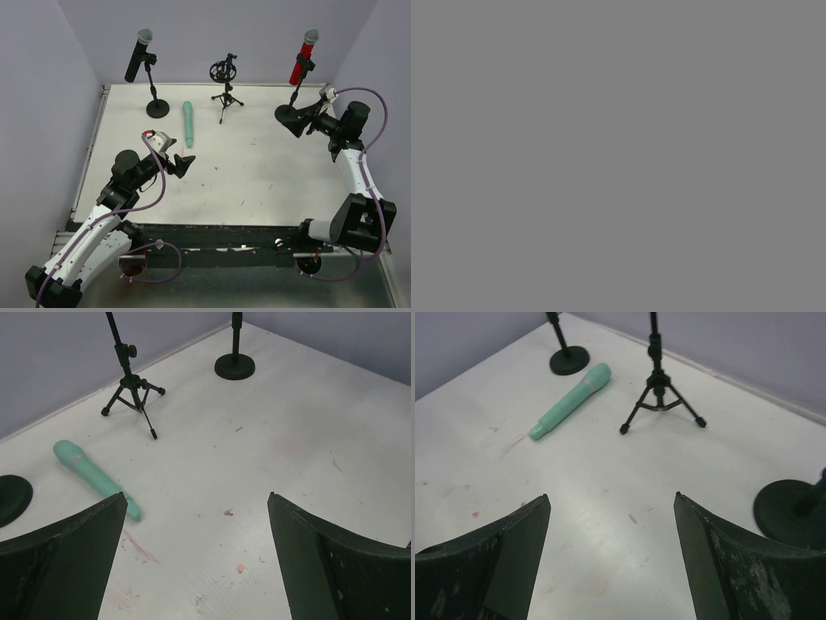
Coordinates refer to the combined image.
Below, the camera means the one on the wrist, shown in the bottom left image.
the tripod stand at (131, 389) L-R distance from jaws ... 14.8 cm left.
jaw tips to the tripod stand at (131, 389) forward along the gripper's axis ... 37.6 cm.
